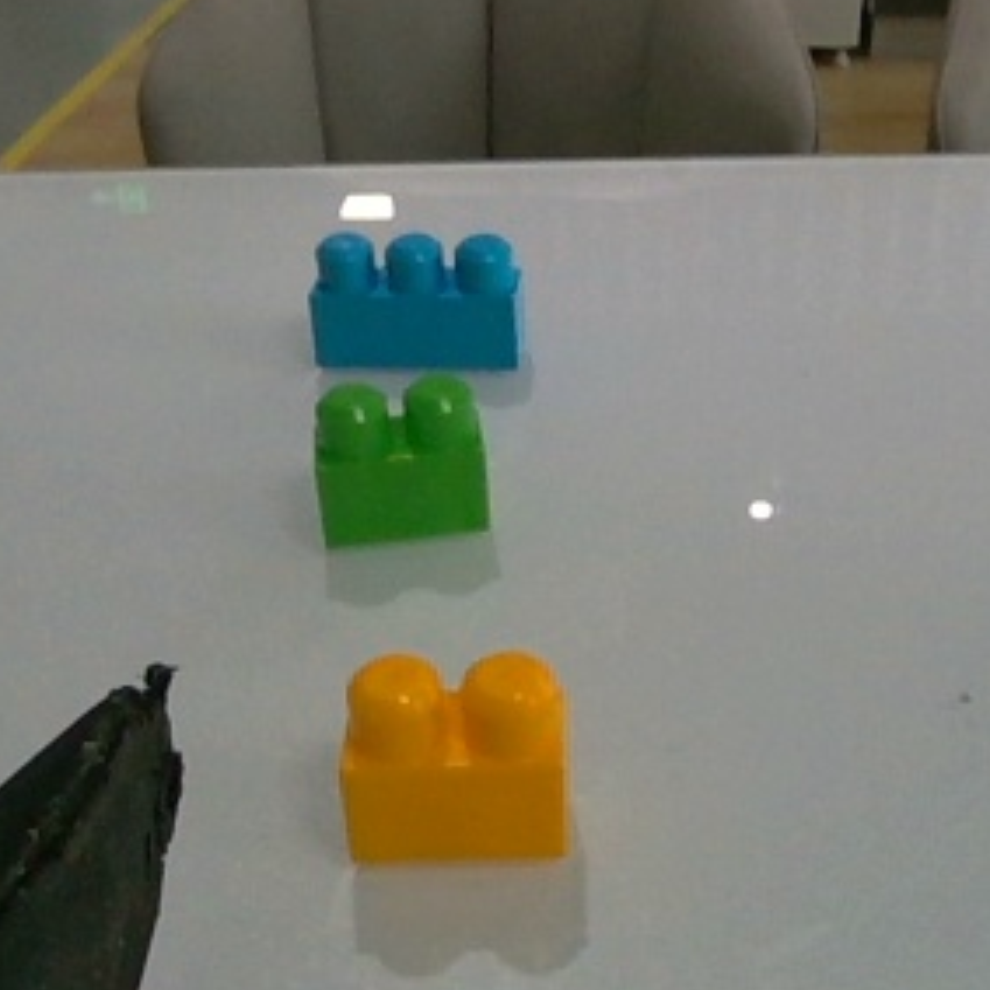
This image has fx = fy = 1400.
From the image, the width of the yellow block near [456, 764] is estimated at 6.3cm.
